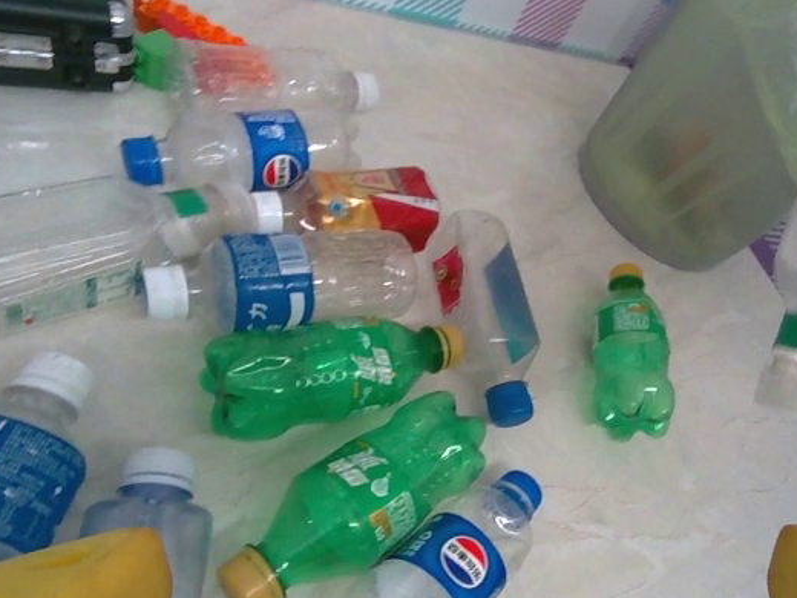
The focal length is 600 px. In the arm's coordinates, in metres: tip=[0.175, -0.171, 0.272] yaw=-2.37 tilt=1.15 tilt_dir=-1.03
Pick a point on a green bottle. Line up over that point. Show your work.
Green bottle: pixel (357, 500)
Spot straight below the gripper: below the image
Gap right in the image ≈ 0.039 m
Gap up in the image ≈ 0.083 m
Image right, in the arm's axes = (cos(yaw), sin(yaw)) = (cos(-2.37), sin(-2.37)) = (-0.717, -0.697)
Image up, in the arm's axes = (-sin(yaw), cos(yaw)) = (0.697, -0.717)
Move = gap right · image right + gap up · image up = 0.039 · (-0.717, -0.697) + 0.083 · (0.697, -0.717) = (0.030, -0.087) m
Target = tip + move = (0.175, -0.171) + (0.030, -0.087) = (0.205, -0.258) m
Distance to move = √(0.030² + (-0.087)²) = 0.092 m
Lined up already (within 0.02 m)? 0.092 ≥ 0.02, so no
